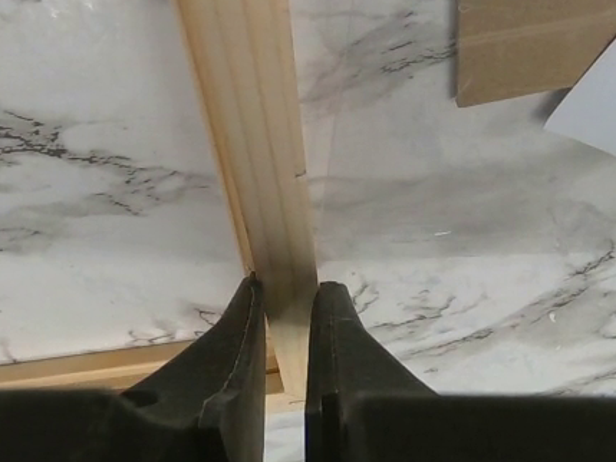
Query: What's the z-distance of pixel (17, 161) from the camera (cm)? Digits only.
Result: 12.5
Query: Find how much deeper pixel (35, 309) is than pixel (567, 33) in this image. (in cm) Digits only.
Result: 5.5
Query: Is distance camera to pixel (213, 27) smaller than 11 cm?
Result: Yes
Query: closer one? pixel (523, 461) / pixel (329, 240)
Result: pixel (523, 461)
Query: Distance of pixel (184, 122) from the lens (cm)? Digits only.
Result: 12.1
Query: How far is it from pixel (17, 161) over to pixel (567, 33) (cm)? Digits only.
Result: 12.0
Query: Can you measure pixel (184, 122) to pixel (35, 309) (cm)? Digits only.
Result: 8.4
